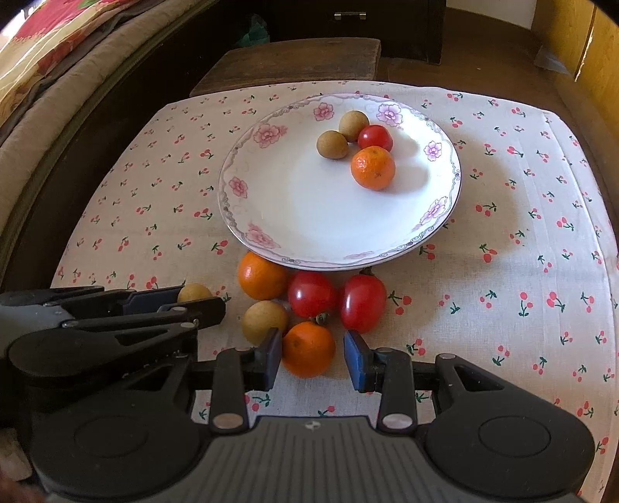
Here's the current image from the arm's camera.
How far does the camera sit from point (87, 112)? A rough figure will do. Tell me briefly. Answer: Close to 283 millimetres.
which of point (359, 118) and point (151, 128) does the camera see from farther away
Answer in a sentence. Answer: Point (151, 128) is more distant.
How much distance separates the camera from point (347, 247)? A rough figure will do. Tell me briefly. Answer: About 194 millimetres from the camera.
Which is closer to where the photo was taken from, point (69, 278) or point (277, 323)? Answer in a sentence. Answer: I'd say point (277, 323).
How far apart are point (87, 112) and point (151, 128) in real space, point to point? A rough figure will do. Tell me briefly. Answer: About 119 millimetres, straight-line.
